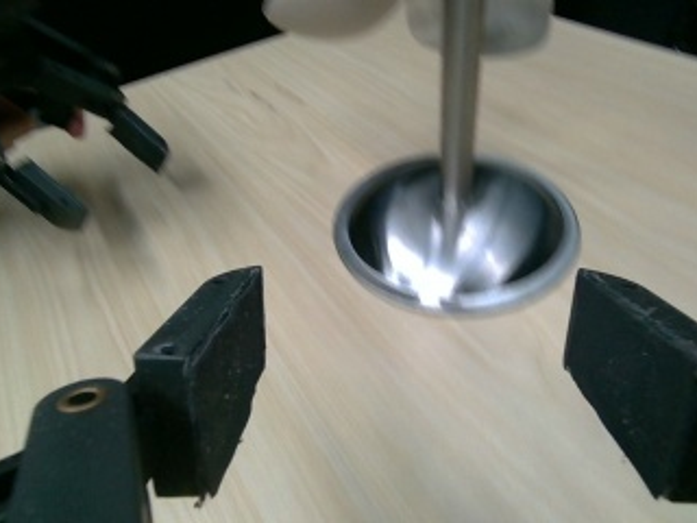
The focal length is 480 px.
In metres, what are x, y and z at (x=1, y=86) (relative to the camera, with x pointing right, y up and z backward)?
(-0.193, 0.097, -0.270)

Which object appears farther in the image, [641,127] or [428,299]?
[641,127]

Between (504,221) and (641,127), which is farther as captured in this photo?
(641,127)

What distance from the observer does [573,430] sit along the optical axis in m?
0.20

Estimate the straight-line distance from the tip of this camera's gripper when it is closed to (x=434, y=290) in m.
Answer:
0.14

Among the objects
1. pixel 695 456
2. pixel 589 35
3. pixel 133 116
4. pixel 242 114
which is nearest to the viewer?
pixel 695 456

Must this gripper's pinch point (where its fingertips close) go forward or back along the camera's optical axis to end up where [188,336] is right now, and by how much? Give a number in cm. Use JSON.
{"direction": "back", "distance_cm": 4.2}

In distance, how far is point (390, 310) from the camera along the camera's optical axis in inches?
9.87

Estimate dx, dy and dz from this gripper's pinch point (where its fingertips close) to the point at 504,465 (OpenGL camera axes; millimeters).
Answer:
(49, -76, -76)

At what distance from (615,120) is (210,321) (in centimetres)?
38.1

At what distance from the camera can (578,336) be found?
9.1cm

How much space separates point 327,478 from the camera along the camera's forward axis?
0.635ft

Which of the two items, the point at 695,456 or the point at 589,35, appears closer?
the point at 695,456

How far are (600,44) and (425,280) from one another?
36.0cm

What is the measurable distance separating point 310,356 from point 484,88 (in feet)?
0.99

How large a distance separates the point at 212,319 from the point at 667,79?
46.3 cm

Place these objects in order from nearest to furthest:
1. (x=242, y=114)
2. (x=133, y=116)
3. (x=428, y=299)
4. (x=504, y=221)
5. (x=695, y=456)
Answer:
(x=695, y=456) < (x=428, y=299) < (x=504, y=221) < (x=133, y=116) < (x=242, y=114)

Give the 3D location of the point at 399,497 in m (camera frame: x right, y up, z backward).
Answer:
(0.020, -0.093, -0.185)

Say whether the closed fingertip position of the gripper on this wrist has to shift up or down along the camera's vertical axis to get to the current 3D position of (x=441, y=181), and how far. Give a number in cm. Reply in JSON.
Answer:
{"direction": "up", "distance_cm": 5.2}

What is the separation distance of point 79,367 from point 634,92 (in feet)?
1.46

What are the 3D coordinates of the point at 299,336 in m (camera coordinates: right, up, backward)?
(-0.025, -0.039, -0.246)

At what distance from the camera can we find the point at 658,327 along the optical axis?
0.231ft

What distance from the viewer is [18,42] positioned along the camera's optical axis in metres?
0.27

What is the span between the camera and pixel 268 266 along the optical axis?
28.4cm

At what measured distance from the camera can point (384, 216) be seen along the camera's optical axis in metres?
0.30

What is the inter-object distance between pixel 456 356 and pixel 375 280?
0.06 metres

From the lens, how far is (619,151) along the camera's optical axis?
0.33m
